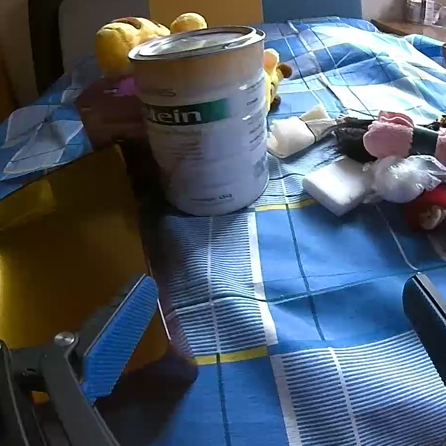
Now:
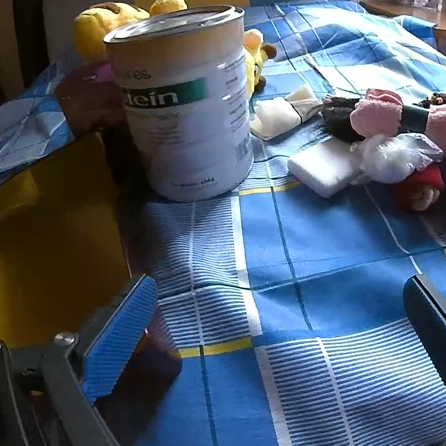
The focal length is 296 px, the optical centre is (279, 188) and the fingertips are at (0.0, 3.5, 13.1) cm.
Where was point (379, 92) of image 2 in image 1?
[391, 115]
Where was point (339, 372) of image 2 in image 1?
[349, 380]
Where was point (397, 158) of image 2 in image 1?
[407, 179]
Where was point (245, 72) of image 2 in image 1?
[264, 93]
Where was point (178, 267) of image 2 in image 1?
[196, 279]
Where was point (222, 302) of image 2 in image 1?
[239, 313]
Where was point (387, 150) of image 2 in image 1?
[398, 171]
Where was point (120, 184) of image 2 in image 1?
[139, 197]
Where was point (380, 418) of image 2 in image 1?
[387, 424]
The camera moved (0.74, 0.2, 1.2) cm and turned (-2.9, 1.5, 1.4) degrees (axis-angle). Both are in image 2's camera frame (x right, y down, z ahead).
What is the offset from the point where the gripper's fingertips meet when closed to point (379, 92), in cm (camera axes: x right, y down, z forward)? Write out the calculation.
Same point in image 1: (391, 115)
Lens distortion: too large to triangulate
Depth: about 27.7 cm
Right of the camera: about 10.2 cm
Down from the camera: about -9.7 cm
Offset = (right, down, depth) - fingertips = (10.2, -9.7, 27.7) - (0.0, 3.5, 13.1) = (10.2, -13.2, 14.6) cm
Is that point where the fingertips would close? no
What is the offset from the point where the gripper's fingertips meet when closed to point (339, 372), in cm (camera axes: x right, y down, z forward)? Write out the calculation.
Same point in image 1: (349, 380)
Lens distortion: too large to triangulate
Depth: about 15.3 cm
Right of the camera: about 3.7 cm
Down from the camera: about 11.3 cm
Offset = (right, down, depth) - fingertips = (3.7, 11.3, 15.3) - (0.0, 3.5, 13.1) = (3.7, 7.8, 2.2) cm
Is that point where the fingertips would close? no
